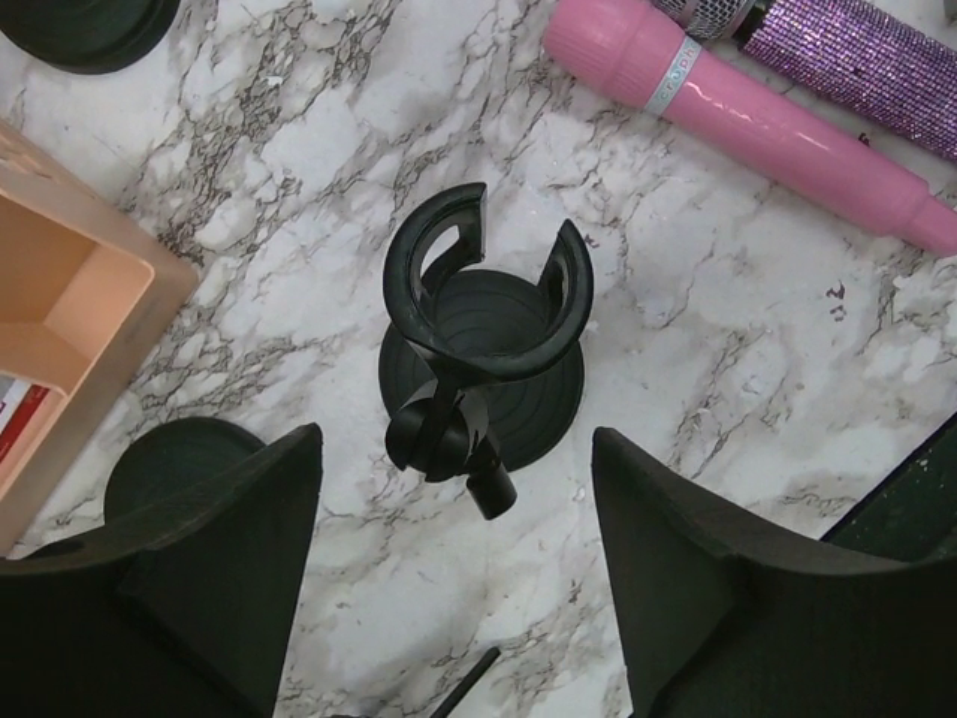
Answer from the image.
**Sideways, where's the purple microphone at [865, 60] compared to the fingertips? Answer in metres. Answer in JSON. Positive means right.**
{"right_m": 0.186}

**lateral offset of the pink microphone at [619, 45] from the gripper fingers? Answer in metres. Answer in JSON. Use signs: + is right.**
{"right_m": 0.070}

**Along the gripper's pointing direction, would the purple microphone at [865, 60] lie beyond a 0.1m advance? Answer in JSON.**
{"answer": true}

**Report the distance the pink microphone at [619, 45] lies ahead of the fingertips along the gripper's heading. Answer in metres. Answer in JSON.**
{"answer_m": 0.207}

